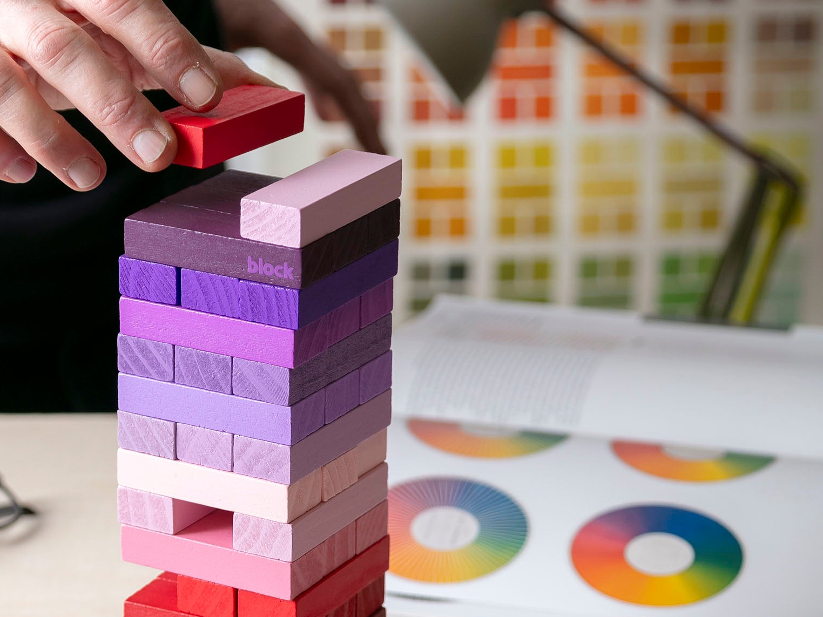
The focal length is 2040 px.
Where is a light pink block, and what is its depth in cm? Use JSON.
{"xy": [321, 198], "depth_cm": 75.0}
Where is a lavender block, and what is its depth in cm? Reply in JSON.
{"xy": [221, 410], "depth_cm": 77.4}
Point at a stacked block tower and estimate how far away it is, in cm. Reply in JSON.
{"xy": [258, 485], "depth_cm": 77.6}
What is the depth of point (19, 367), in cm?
128.5
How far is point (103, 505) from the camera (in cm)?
110.6
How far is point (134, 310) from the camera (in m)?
0.78
